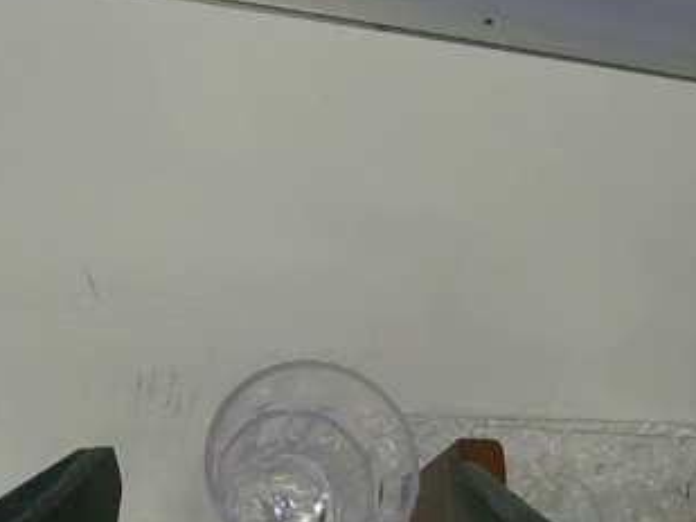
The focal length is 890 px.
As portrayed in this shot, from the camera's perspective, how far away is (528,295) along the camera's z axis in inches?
19.58

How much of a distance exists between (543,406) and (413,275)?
0.323ft

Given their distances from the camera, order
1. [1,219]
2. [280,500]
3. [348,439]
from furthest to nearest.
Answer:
[1,219]
[280,500]
[348,439]

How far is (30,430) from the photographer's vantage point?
402 millimetres

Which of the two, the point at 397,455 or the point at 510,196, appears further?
the point at 510,196

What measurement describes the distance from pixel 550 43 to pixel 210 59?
0.22 m

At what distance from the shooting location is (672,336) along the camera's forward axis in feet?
1.66

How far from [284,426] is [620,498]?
188mm

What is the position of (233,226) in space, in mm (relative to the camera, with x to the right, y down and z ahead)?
(-61, -18, 476)

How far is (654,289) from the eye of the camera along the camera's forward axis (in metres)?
0.52

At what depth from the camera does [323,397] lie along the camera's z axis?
36.1 centimetres

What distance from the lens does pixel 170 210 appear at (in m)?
0.47

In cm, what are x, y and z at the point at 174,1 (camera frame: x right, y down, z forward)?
(-10.2, -15.1, 53.6)

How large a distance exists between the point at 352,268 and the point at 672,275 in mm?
191

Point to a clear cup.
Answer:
[309, 462]

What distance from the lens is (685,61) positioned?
61.4cm

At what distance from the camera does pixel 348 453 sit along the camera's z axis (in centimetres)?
37.7

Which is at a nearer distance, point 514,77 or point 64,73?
point 64,73
